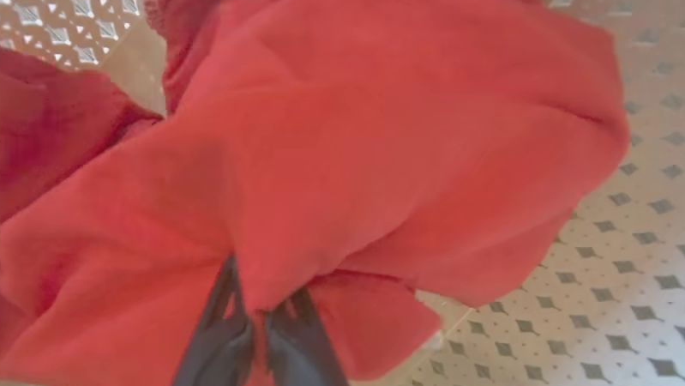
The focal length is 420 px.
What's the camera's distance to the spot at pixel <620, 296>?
15.8 cm
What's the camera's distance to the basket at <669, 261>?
14.9 cm
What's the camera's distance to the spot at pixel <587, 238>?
17.5 cm
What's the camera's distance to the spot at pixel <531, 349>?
17.1 cm
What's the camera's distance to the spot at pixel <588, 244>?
17.4 cm
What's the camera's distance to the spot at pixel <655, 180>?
15.4 cm
